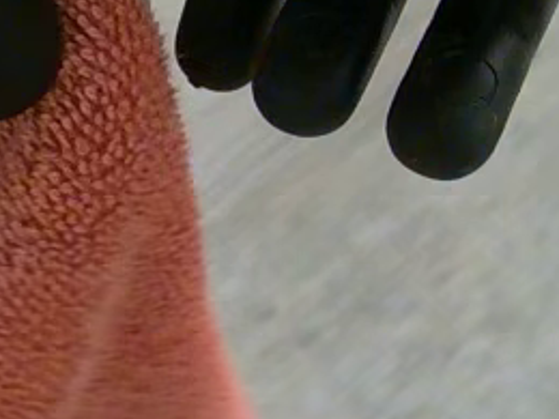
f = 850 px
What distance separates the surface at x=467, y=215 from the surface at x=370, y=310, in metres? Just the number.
0.098

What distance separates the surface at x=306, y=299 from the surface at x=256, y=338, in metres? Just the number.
0.050

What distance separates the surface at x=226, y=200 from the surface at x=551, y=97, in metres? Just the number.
0.261

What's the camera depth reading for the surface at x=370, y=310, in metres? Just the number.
0.637

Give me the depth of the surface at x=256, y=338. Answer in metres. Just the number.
0.669

